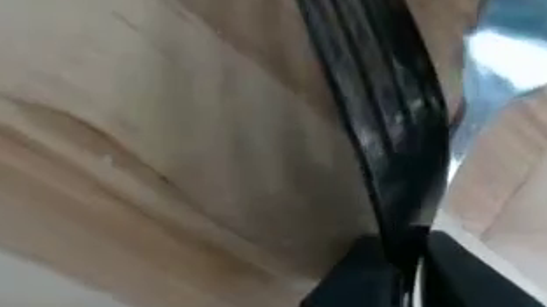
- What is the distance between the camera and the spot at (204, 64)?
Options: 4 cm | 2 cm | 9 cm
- 9 cm
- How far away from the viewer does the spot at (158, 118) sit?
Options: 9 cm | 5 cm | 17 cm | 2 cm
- 9 cm
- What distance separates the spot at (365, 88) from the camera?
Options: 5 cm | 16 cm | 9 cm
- 9 cm
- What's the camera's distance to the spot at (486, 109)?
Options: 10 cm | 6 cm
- 10 cm
